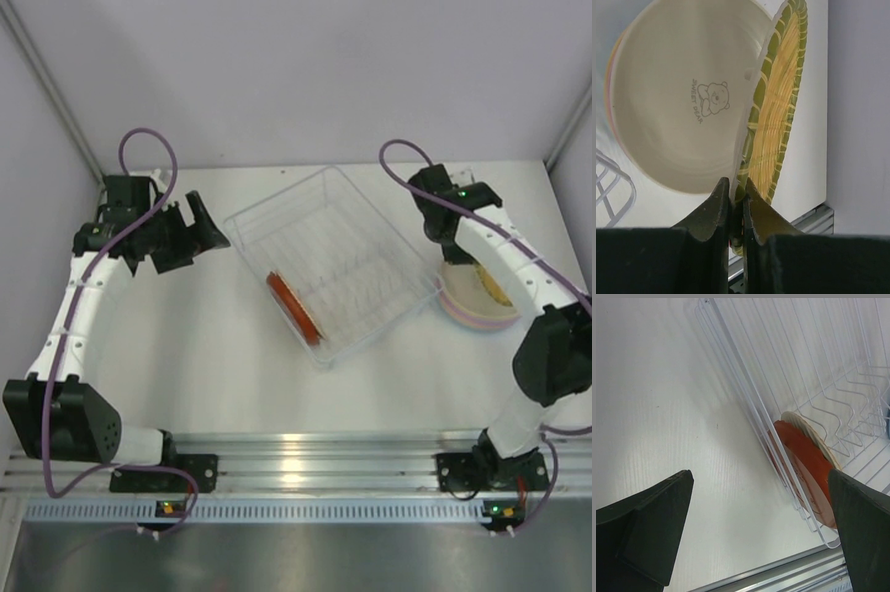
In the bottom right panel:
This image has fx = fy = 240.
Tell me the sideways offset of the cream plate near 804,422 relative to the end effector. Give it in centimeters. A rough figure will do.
Close to 5 cm to the right.

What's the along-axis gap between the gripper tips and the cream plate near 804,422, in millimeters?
123 mm or so.

